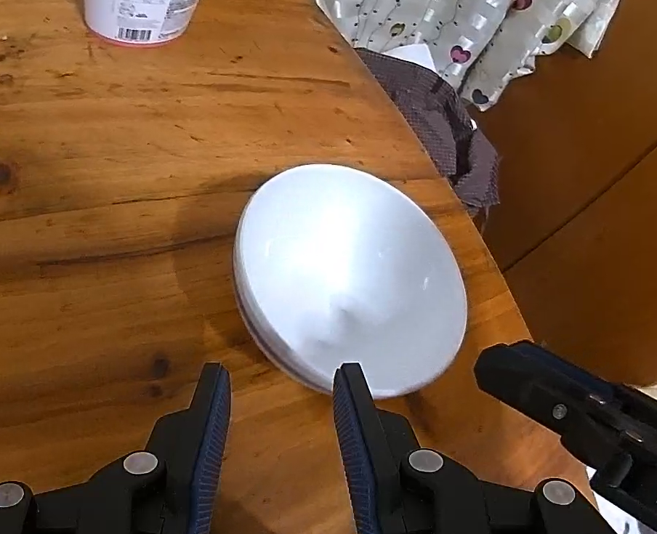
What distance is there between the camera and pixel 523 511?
6.8cm

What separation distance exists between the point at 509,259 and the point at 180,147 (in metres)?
0.919

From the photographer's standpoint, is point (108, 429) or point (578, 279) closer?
point (108, 429)

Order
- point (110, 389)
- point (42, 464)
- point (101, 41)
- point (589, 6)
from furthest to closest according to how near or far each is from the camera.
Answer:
1. point (589, 6)
2. point (101, 41)
3. point (110, 389)
4. point (42, 464)

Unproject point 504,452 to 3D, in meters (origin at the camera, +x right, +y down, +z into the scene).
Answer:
(0.115, 0.117, 0.254)

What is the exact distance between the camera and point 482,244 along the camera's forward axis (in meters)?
0.342

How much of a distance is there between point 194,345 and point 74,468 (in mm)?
82

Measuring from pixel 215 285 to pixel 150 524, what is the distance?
0.544ft

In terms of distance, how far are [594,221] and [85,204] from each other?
917 millimetres

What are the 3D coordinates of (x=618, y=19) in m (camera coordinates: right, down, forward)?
(0.595, -0.479, 0.648)

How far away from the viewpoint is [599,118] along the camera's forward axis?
2.450ft

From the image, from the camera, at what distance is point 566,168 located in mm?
836

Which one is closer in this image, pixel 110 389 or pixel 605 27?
pixel 110 389

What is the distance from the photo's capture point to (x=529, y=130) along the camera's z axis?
2.876 ft

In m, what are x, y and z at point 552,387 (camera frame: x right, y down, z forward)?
(0.079, 0.041, 0.137)

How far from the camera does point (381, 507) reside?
7.0cm

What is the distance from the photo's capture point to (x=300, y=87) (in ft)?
1.127

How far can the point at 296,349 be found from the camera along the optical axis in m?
0.158

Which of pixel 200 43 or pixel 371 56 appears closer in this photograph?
pixel 200 43

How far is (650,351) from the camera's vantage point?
75.0 centimetres

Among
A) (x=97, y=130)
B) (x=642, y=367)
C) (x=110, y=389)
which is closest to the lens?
(x=110, y=389)

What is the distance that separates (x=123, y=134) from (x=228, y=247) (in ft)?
0.326

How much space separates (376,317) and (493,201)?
0.586 m
